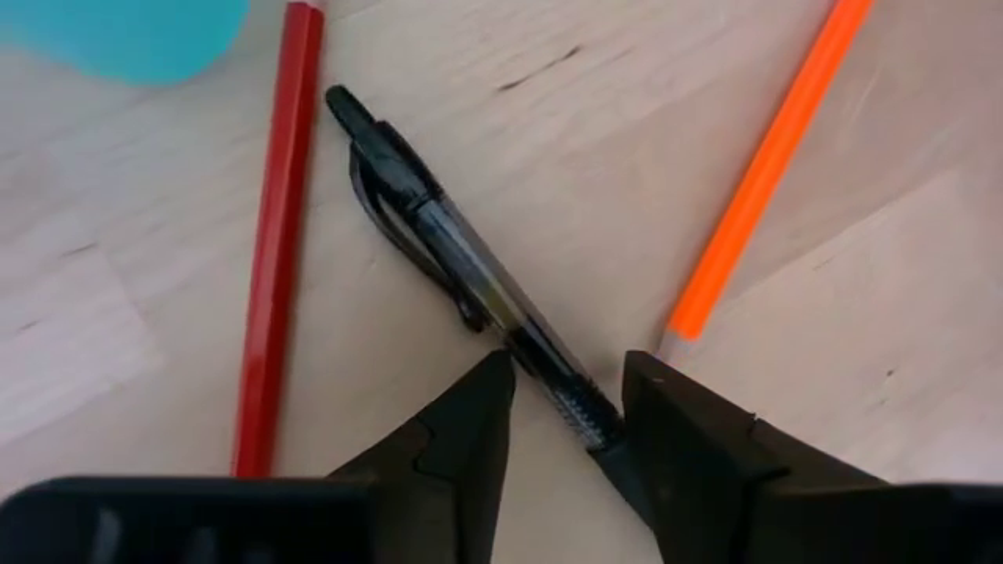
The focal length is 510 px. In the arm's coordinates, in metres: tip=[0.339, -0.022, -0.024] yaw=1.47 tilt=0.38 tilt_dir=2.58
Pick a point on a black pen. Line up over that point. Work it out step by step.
Black pen: at (455, 249)
Where the gripper would land: (553, 376)
Offset right in the picture ≈ -0.022 m
Offset up in the picture ≈ 0.025 m
Picture right, in the arm's axes = (cos(yaw), sin(yaw)) = (cos(1.47), sin(1.47)) = (0.101, 0.995)
Picture up, in the arm's axes = (-sin(yaw), cos(yaw)) = (-0.995, 0.101)
Move = offset right * picture right + offset up * picture up = -0.022 * (0.101, 0.995) + 0.025 * (-0.995, 0.101) = (-0.027, -0.019) m
Goal = tip + move = (0.339, -0.022) + (-0.027, -0.019) = (0.312, -0.041) m
Distance to move = sqrt((-0.027)^2 + (-0.019)^2) = 0.033 m
Lined up already (within 0.02 m)? 0.033 >= 0.02, so no
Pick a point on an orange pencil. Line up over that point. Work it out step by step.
Orange pencil: at (768, 173)
Where the gripper would land: (553, 376)
Offset right in the picture ≈ 0.037 m
Offset up in the picture ≈ 0.041 m
Picture right, in the arm's axes = (cos(yaw), sin(yaw)) = (cos(1.47), sin(1.47)) = (0.101, 0.995)
Picture up, in the arm's axes = (-sin(yaw), cos(yaw)) = (-0.995, 0.101)
Move = offset right * picture right + offset up * picture up = 0.037 * (0.101, 0.995) + 0.041 * (-0.995, 0.101) = (-0.037, 0.041) m
Goal = tip + move = (0.339, -0.022) + (-0.037, 0.041) = (0.302, 0.019) m
Distance to move = sqrt((-0.037)^2 + 0.041^2) = 0.055 m
Lined up already (within 0.02 m)? 0.055 >= 0.02, so no
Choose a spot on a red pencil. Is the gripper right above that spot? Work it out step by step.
Red pencil: at (273, 249)
Where the gripper would land: (553, 376)
Offset right in the picture ≈ -0.053 m
Offset up in the picture ≈ 0.025 m
Picture right, in the arm's axes = (cos(yaw), sin(yaw)) = (cos(1.47), sin(1.47)) = (0.101, 0.995)
Picture up, in the arm's axes = (-sin(yaw), cos(yaw)) = (-0.995, 0.101)
Move = offset right * picture right + offset up * picture up = -0.053 * (0.101, 0.995) + 0.025 * (-0.995, 0.101) = (-0.030, -0.050) m
Goal = tip + move = (0.339, -0.022) + (-0.030, -0.050) = (0.309, -0.072) m
Distance to move = sqrt((-0.030)^2 + (-0.050)^2) = 0.058 m
Lined up (within 0.02 m)? 0.058 >= 0.02, so no
